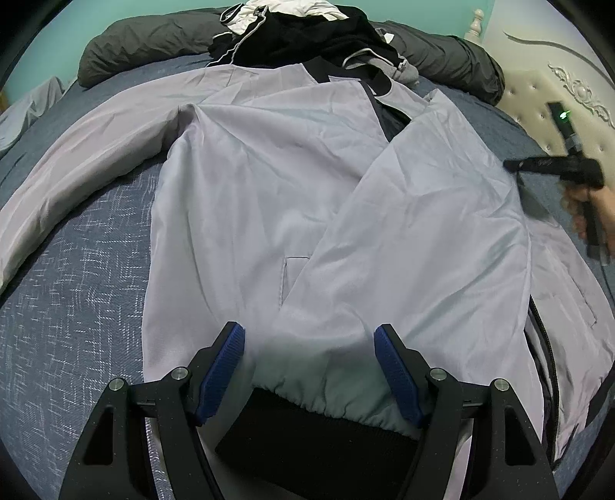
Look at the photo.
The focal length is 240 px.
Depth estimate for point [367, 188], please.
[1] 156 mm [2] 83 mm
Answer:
[1]
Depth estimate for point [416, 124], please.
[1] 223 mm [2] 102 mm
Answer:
[1]
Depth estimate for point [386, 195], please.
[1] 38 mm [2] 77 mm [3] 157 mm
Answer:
[3]
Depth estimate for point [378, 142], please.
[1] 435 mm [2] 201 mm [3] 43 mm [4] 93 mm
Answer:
[2]
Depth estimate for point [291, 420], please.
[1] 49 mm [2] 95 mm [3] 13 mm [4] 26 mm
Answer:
[2]
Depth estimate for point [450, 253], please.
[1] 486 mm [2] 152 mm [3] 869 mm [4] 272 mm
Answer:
[2]
